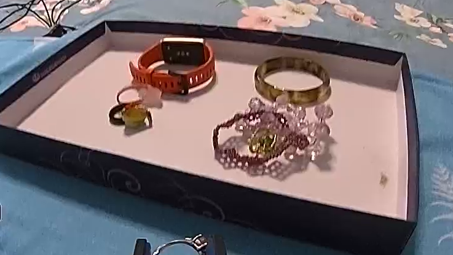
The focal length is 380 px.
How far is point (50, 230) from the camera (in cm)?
21.1
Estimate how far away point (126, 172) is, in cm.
21.1
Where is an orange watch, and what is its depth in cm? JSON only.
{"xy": [196, 52], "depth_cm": 32.4}
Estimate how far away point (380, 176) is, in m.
0.208
